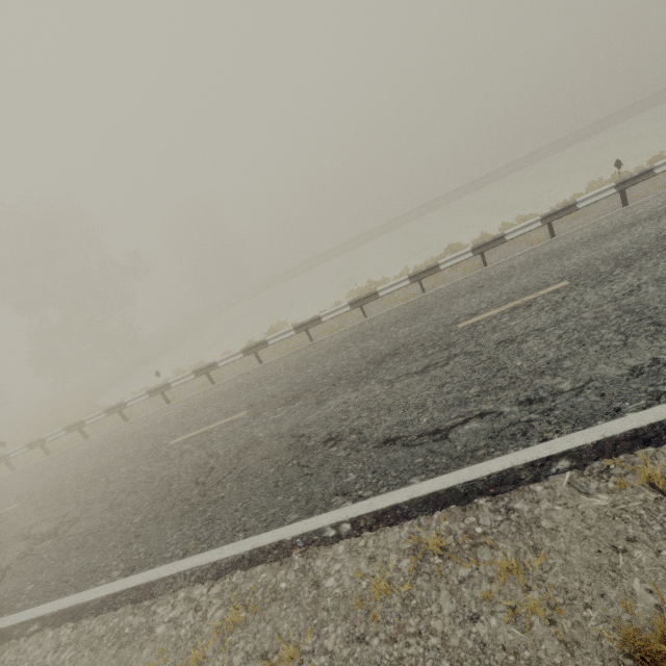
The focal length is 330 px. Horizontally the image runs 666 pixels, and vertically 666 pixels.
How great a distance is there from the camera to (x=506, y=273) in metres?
8.62

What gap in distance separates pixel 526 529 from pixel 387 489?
148cm

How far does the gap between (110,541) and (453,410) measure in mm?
6089

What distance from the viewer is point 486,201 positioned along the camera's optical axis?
2973 centimetres

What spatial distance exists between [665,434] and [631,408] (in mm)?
371

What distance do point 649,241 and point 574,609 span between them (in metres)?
7.11

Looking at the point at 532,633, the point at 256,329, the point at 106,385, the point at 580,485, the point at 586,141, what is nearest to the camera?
the point at 532,633

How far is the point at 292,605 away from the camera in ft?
11.4

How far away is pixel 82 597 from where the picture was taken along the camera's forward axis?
480 cm

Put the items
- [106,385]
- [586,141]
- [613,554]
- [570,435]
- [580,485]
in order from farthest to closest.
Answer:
[586,141], [106,385], [570,435], [580,485], [613,554]

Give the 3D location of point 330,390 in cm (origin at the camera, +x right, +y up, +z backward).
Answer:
(-5, -120, -695)

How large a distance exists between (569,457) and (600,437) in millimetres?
384

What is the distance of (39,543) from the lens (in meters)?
6.72

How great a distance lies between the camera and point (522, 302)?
21.7 feet

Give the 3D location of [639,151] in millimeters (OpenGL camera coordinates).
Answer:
(17414, 10318, -18922)

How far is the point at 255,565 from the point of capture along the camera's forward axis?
408 centimetres

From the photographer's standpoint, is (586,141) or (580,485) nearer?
(580,485)

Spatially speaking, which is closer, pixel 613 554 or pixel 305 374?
pixel 613 554

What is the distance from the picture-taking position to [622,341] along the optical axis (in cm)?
445

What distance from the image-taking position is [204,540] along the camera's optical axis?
185 inches

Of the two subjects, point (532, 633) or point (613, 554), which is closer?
point (532, 633)
